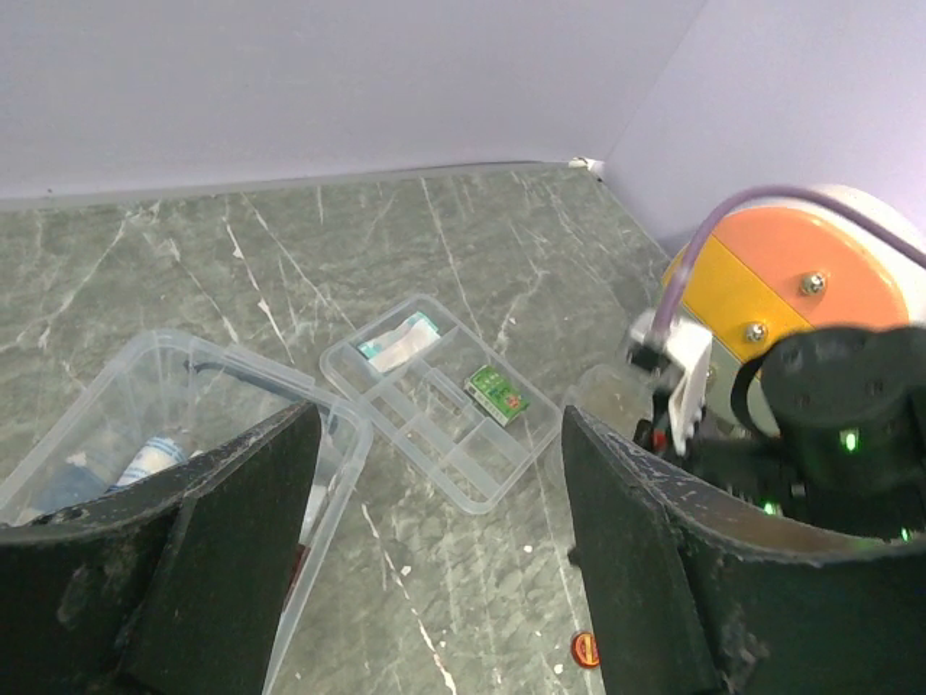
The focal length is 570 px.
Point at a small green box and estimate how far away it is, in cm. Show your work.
Location: (489, 390)
Edges: (474, 373), (517, 416)
Apparent span = √((517 - 474)² + (416 - 373)²) = 61 px
Physical span ≈ 6.3 cm
Depth = focal length × physical span / apparent span = 570 × 6.3 / 61 = 58.9 cm
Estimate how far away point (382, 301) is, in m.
0.61
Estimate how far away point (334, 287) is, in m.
0.60
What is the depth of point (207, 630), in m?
0.09
